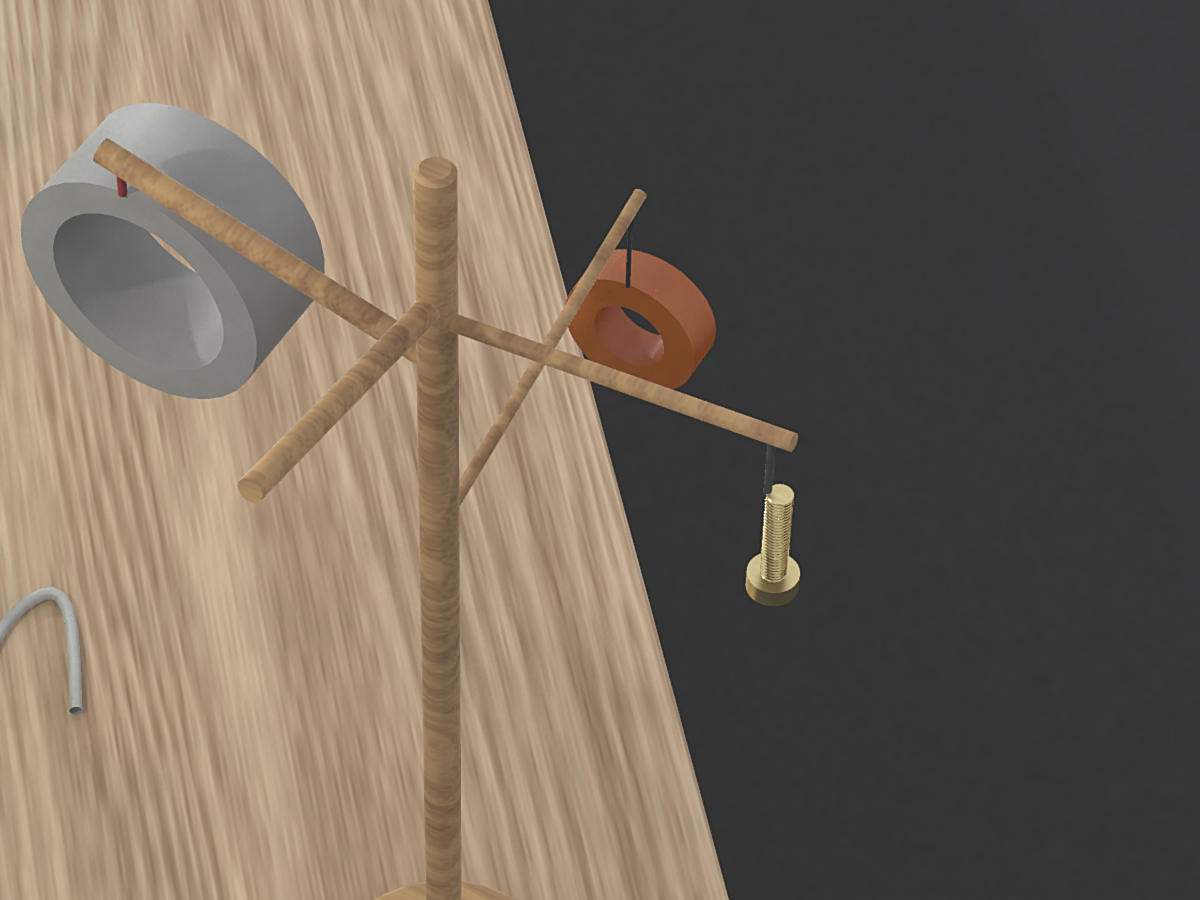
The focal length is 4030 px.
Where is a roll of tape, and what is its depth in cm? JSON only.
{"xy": [657, 304], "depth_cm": 161.1}
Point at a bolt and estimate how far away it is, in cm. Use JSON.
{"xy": [774, 560], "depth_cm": 142.3}
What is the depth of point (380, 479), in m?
1.95
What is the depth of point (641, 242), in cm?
311.2
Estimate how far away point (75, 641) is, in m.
1.88
